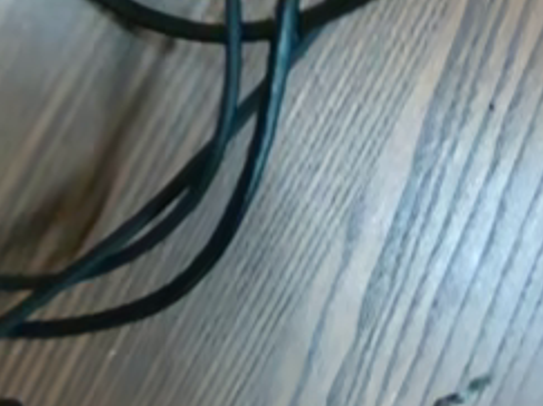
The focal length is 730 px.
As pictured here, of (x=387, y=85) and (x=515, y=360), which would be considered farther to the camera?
(x=515, y=360)

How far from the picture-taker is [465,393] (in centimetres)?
24.3

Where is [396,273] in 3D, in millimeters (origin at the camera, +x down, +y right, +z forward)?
(22, 38, 227)

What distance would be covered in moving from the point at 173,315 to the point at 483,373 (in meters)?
0.106

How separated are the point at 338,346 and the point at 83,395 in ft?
0.254

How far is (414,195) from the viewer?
0.731ft

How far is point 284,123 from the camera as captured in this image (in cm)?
20.7

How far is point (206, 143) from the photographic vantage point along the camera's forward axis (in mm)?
201

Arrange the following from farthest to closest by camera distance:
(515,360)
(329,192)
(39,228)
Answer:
(515,360) → (329,192) → (39,228)

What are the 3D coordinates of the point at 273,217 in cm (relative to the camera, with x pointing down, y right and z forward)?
(0.4, 0.0, 21.2)

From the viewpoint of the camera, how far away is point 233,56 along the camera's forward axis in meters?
0.183

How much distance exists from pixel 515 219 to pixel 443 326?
0.134 feet

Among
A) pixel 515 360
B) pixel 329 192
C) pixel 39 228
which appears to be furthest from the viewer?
pixel 515 360

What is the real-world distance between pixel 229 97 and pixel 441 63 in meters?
0.069

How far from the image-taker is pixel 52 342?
20.2 centimetres

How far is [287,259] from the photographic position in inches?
8.49

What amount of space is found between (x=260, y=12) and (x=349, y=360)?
109 mm

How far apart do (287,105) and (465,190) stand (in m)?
0.064

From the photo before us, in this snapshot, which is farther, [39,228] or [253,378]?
[253,378]

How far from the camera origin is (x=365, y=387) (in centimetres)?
23.2

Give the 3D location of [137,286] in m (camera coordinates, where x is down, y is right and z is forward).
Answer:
(0.024, -0.038, 0.205)

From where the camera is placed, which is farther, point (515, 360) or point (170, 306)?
point (515, 360)

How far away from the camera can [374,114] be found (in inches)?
8.42
